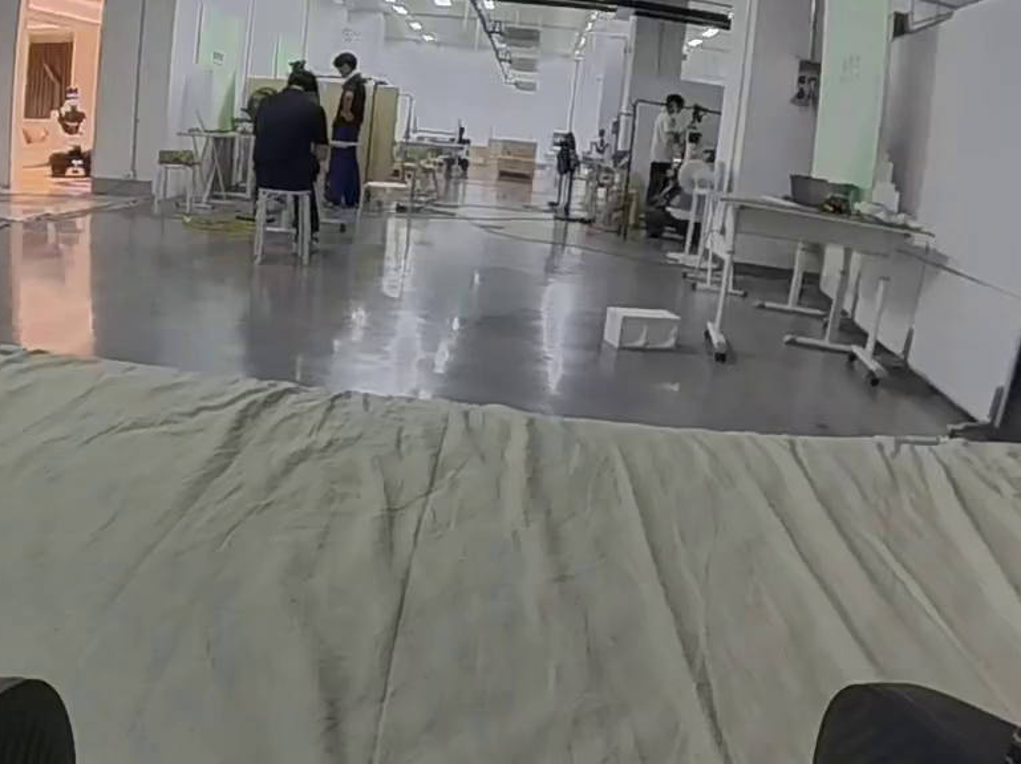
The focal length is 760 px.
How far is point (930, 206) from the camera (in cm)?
310.1
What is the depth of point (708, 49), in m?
7.009
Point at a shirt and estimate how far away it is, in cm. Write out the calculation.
Location: (292, 127)
Endpoints: (292, 88), (292, 190)
Size in pixels = 190 - 88 = 102 px
Actual size ~ 59.7 cm
Depth = focal length * actual size / size in pixels = 760 * 59.7 / 102 = 444.8 cm
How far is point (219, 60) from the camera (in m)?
7.099
